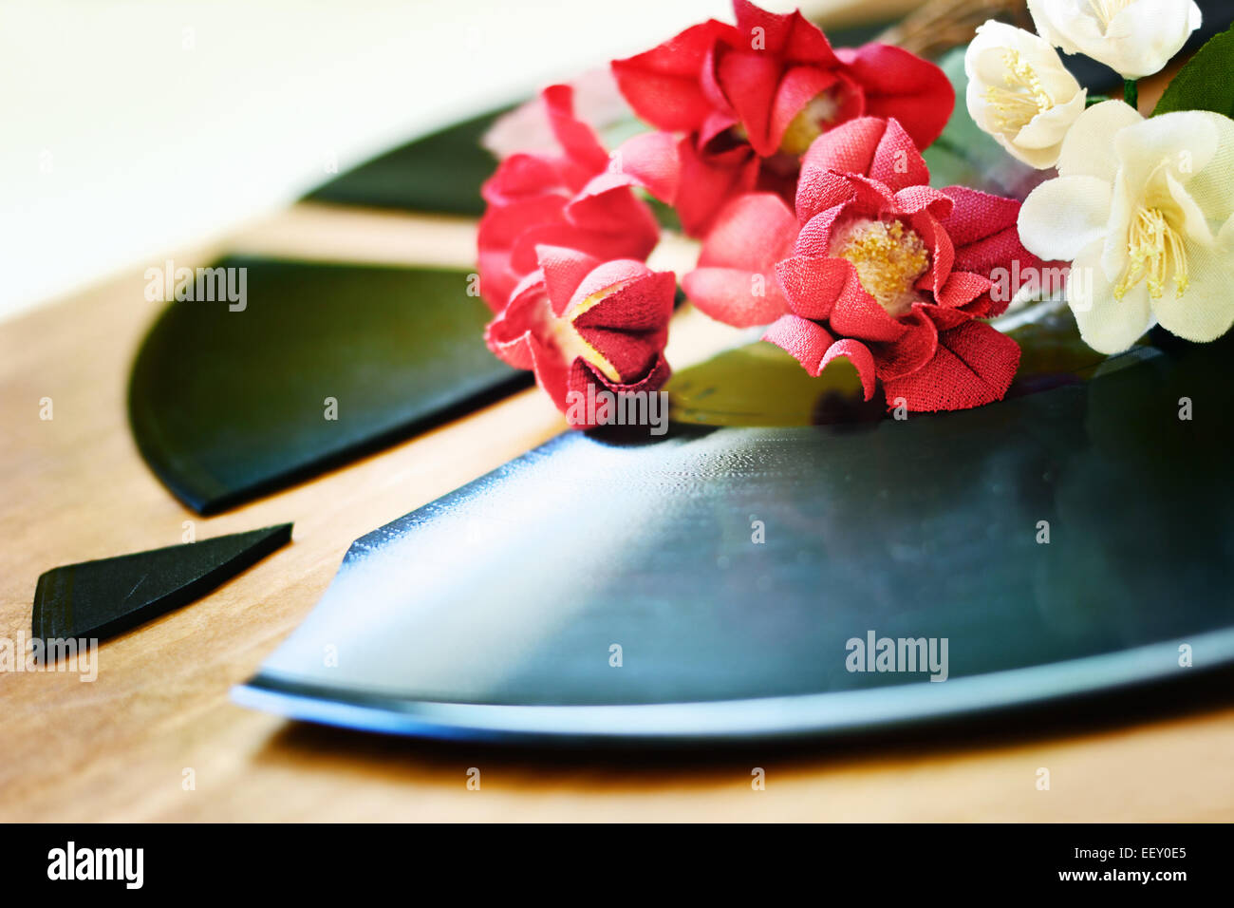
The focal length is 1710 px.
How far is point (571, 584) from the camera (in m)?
0.27
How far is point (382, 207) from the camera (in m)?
0.45
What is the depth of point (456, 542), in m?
0.28
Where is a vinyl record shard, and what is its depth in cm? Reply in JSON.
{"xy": [307, 376], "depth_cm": 37.0}
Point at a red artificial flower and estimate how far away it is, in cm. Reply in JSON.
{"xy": [875, 270], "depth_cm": 28.5}
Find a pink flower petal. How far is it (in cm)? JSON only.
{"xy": [961, 370], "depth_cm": 28.9}
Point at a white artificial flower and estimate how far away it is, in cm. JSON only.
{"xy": [1020, 93], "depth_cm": 28.1}
